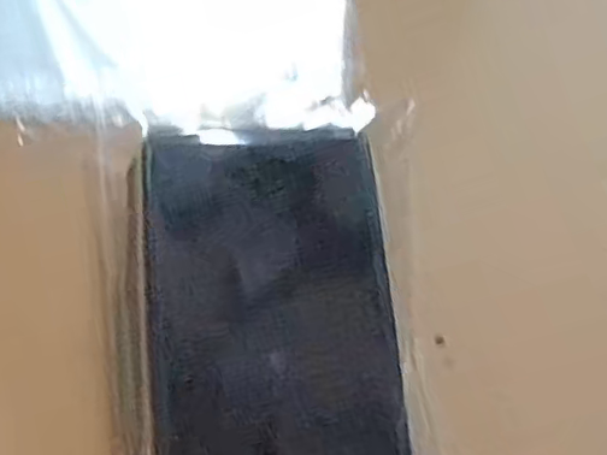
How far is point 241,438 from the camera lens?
45.5 cm

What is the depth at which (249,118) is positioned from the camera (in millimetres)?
606

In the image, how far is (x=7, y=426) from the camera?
23.38 inches

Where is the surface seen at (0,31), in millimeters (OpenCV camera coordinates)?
(-276, -179, 579)

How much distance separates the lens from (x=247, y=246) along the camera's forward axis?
47.2cm

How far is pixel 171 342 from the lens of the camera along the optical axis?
0.449 m

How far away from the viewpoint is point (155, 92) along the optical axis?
0.603 meters

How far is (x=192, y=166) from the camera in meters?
0.465

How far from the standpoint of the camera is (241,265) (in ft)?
1.542

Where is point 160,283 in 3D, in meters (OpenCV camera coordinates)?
(-0.095, 0.037, 0.453)

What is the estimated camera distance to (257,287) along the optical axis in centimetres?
47.0

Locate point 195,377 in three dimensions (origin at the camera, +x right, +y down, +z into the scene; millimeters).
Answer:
(-71, 95, 451)
